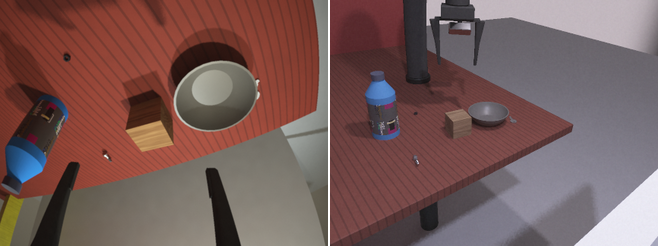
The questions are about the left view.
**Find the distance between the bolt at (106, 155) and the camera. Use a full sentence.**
Along the camera's viewing axis, the bolt at (106, 155) is 36.0 centimeters out.

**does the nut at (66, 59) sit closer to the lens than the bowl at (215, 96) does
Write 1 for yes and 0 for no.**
1

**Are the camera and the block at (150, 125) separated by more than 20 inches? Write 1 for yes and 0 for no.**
0

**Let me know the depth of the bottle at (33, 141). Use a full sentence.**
The camera is separated from the bottle at (33, 141) by 19.8 centimeters.

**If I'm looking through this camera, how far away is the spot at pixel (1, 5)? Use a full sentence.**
The spot at pixel (1, 5) is at a depth of 13.8 centimeters.

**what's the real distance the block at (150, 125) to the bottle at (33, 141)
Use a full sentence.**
The vector from the block at (150, 125) to the bottle at (33, 141) has a length of 16.8 centimeters.

